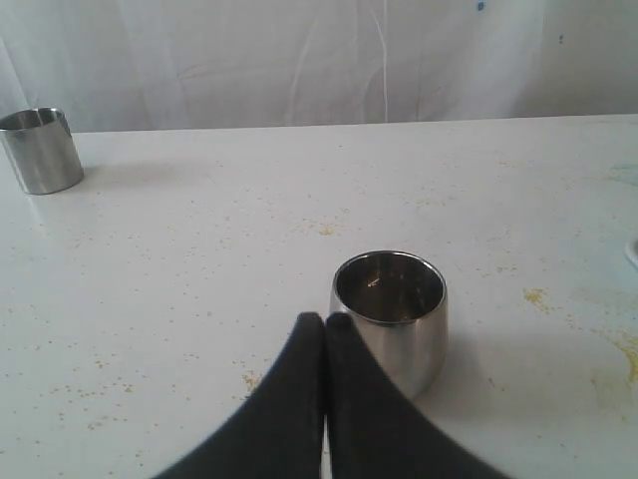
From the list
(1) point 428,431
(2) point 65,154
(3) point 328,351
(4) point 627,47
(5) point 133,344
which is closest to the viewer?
(1) point 428,431

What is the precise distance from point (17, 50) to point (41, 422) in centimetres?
65.0

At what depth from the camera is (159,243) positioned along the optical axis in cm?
46.7

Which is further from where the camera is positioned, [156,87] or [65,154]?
[156,87]

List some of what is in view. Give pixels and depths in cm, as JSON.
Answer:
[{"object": "steel cup", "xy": [391, 328], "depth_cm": 26.9}]

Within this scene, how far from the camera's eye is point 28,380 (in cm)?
33.2

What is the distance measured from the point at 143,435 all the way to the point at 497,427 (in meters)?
0.208

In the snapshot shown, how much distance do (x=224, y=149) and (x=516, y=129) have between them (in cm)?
40.1

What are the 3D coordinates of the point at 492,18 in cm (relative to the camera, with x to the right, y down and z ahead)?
(24.8, -28.3, 70.3)

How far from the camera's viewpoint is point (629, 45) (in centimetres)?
70.5

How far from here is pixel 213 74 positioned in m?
0.757

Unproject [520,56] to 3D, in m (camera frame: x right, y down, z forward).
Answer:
(0.296, -0.236, 0.723)

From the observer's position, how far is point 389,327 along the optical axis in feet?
0.883

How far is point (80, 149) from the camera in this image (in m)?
0.685

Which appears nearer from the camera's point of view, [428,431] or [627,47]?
[428,431]

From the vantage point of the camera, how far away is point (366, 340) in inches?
10.89

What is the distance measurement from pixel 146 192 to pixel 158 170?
2.41 inches

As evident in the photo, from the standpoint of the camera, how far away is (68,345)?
1.176ft
